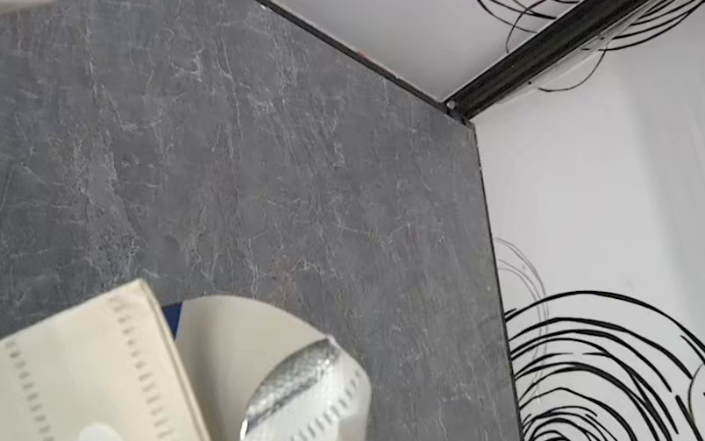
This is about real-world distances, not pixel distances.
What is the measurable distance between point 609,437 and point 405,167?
319 mm

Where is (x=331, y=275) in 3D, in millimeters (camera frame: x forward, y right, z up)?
(505, -19, -43)

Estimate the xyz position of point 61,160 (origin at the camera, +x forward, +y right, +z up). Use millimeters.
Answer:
(381, -192, 37)

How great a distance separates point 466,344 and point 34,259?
40.4 cm

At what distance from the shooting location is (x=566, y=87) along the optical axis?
2.361 feet

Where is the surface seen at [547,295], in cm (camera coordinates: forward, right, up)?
(66.4, 21.6, -7.6)

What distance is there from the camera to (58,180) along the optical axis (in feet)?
1.230

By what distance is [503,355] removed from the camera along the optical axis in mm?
630

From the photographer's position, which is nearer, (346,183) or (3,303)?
(3,303)

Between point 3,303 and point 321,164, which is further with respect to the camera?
point 321,164

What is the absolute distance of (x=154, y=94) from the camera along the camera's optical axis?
0.449 m

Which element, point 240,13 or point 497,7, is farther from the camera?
point 497,7

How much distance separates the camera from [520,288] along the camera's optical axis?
0.687 m

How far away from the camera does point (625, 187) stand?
0.637 m

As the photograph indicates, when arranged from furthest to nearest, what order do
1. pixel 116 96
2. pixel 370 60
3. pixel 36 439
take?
pixel 370 60
pixel 116 96
pixel 36 439

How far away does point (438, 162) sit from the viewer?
0.680 meters

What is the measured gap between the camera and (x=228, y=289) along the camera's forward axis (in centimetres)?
43.2

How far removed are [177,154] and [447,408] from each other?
1.042ft

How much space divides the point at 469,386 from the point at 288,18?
38.4 centimetres

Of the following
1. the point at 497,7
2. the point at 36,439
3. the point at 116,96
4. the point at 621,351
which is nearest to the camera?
the point at 36,439

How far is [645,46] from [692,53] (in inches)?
2.02

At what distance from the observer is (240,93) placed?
509mm

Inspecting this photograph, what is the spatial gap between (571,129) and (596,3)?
5.30 inches
